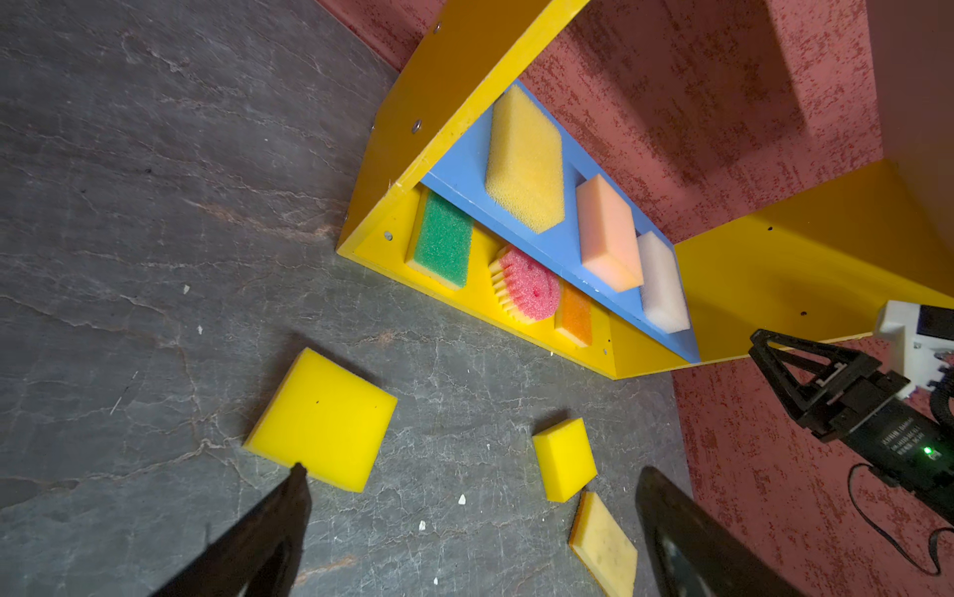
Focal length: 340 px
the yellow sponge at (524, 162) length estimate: 12 centimeters
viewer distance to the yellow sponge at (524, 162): 27 centimeters
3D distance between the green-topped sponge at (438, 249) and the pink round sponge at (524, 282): 12 centimeters
